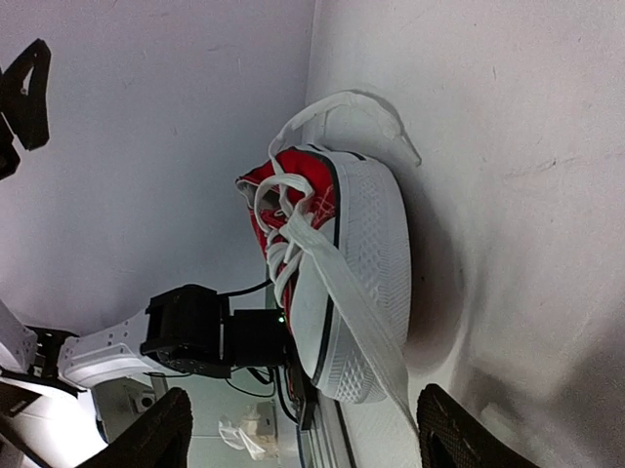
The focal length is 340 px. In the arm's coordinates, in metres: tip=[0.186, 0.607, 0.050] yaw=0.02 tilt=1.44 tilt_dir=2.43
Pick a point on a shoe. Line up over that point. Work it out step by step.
Shoe: at (348, 319)
Where the gripper would land: (373, 397)
Offset right in the picture ≈ 0.010 m (as if seen from straight overhead; perspective puts the point's pixel left of the landing spot)
Offset up in the picture ≈ 0.026 m
Picture right, in the arm's axes = (cos(yaw), sin(yaw)) = (cos(0.02), sin(0.02)) = (1.000, 0.020)
Picture up, in the arm's axes = (-sin(yaw), cos(yaw)) = (-0.020, 1.000)
Move = offset right × picture right + offset up × picture up = 0.010 × (1.000, 0.020) + 0.026 × (-0.020, 1.000) = (0.009, 0.026) m
New position = tip + move = (0.186, 0.607) + (0.009, 0.026) = (0.195, 0.633) m
Length of the move = √(0.009² + 0.026²) = 0.028 m
Lined up before moving (within 0.02 m)? 0.028 ≥ 0.02, so no
